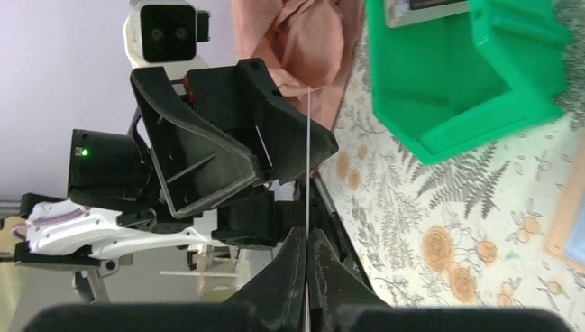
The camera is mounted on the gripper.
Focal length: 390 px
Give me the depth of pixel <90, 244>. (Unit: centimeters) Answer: 55 centimeters
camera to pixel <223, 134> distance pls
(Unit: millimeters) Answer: 218 millimeters
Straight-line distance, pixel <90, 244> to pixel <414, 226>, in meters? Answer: 0.44 meters
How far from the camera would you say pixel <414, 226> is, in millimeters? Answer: 377 millimeters
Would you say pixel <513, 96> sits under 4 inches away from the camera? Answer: no
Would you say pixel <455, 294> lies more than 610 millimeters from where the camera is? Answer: no
